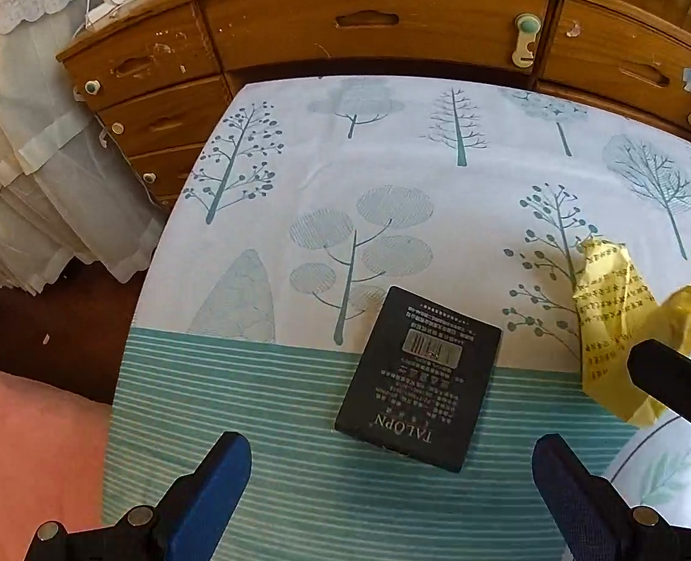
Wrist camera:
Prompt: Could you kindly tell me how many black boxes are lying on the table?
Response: One black box.

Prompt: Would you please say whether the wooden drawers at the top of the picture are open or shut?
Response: The wooden drawers are shut.

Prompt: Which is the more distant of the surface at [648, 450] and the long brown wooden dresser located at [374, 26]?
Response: The long brown wooden dresser located at [374, 26]

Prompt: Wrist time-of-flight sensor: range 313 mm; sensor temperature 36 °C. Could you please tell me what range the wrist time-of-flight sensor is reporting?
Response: 313 mm.

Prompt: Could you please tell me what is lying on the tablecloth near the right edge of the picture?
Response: It is a crumpled yellow item that looks like paper or a wrapper, with dark printed writing on it.

